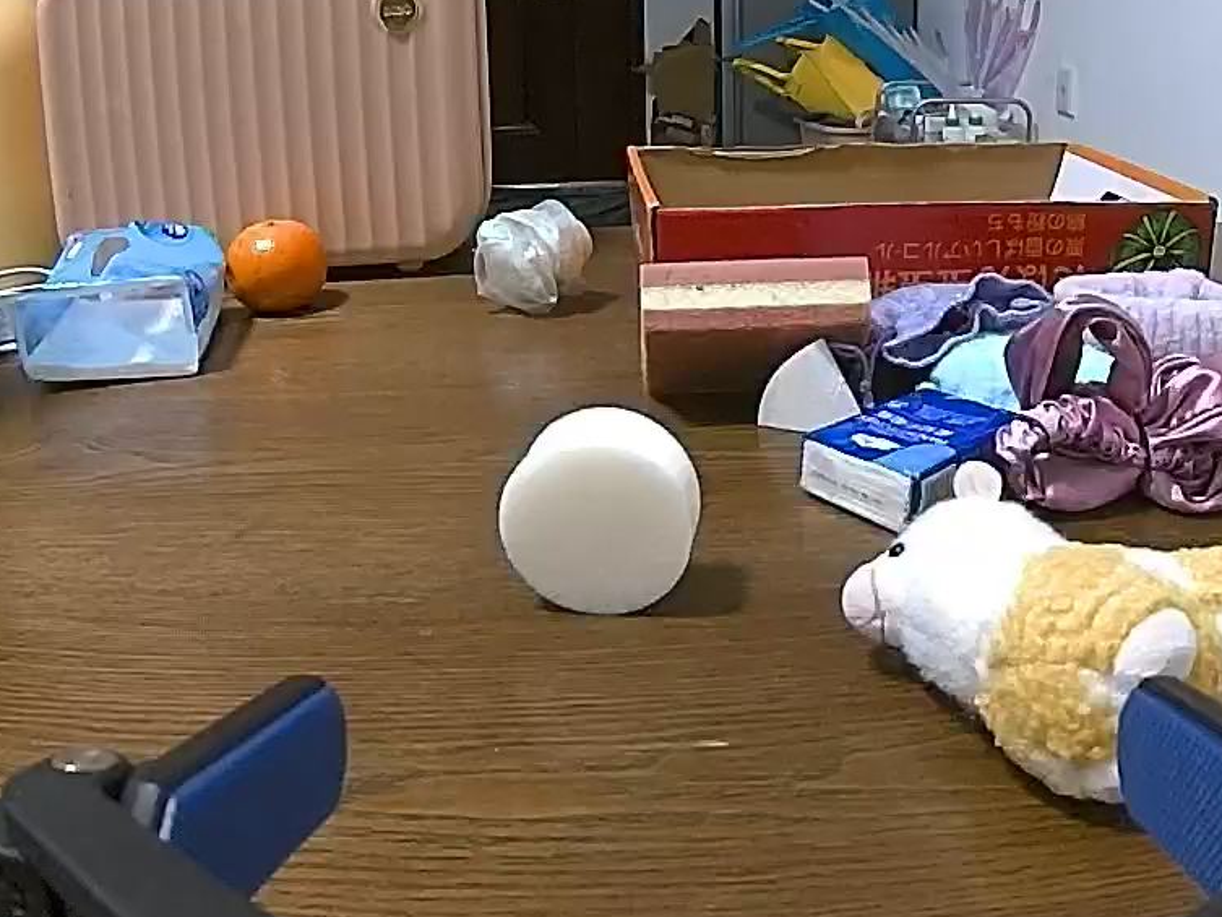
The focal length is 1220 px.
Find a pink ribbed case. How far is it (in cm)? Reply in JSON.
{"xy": [232, 70], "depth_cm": 71.7}
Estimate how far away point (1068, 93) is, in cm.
215.3
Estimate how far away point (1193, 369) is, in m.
0.441
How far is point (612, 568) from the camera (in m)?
0.371
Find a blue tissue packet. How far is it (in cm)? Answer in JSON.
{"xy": [133, 297], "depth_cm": 57.6}
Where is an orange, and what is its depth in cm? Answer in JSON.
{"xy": [276, 262], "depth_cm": 68.9}
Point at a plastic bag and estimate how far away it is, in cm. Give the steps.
Pixel: (529, 262)
Edges: (476, 257), (589, 257)
Size in the image = 589 - 476 = 113 px
Physical size ~ 6.5 cm
Depth = focal length * physical size / size in the image = 1220 * 6.5 / 113 = 70.2 cm
